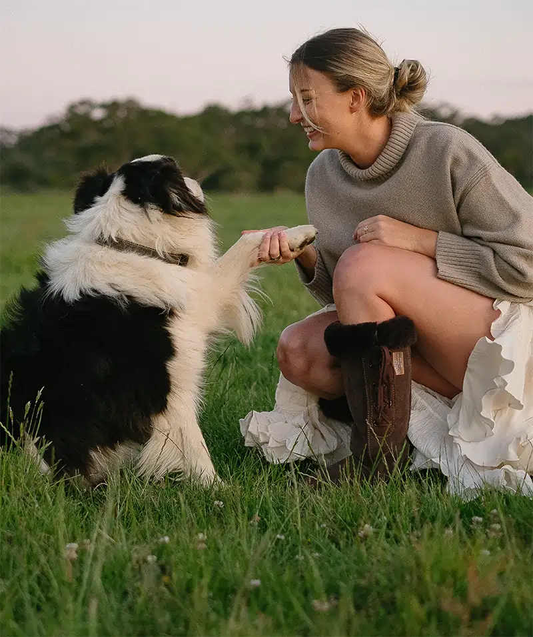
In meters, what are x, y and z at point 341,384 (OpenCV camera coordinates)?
(0.36, 0.32, 3.52)

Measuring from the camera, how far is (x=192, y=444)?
326 centimetres

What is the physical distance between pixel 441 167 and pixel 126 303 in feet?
4.84

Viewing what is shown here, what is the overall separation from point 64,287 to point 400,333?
1.45 metres

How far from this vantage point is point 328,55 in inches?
126

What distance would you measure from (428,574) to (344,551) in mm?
419

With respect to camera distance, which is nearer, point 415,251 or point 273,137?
point 415,251

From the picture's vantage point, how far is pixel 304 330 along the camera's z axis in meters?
3.61

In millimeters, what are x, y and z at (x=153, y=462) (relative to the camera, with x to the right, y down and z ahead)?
(-502, 640, 3227)

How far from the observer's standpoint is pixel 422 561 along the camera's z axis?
1.91 m

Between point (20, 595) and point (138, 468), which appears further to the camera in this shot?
point (138, 468)

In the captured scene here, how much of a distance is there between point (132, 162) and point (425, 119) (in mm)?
1405

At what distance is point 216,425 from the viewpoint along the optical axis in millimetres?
3852

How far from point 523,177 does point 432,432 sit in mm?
33676

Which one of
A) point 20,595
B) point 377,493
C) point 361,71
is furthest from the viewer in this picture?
point 361,71

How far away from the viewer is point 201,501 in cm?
280

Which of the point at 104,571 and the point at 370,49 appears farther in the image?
the point at 370,49

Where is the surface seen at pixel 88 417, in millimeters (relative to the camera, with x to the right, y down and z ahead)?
(-733, 407, 2992)

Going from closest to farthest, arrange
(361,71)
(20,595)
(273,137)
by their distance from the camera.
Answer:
(20,595) → (361,71) → (273,137)

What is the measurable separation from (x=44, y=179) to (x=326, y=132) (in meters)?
37.2

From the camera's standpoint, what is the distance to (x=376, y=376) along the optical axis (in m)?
3.03

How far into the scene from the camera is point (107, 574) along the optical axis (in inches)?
83.3

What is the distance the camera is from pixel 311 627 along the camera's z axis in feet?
5.77
